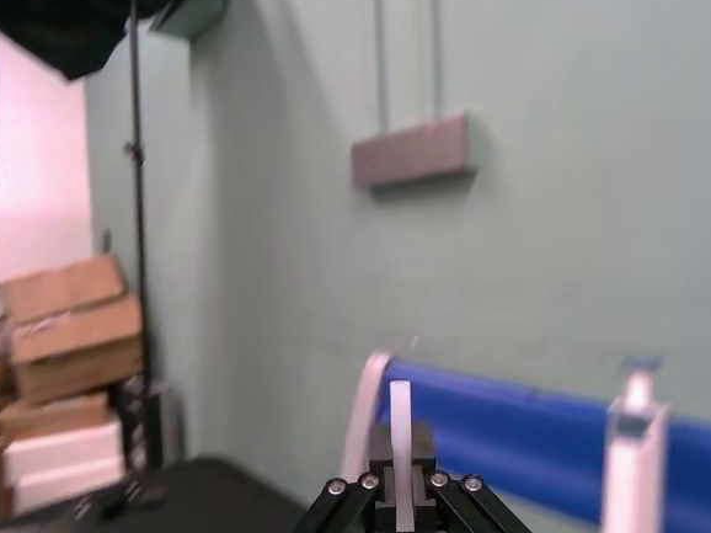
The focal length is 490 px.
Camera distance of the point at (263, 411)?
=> 1300 millimetres.
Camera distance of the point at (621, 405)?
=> 245 millimetres.
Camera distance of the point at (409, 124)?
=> 877 millimetres.
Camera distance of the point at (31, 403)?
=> 1615 millimetres.
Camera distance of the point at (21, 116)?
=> 2277 millimetres.
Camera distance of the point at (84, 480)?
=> 1582 millimetres.
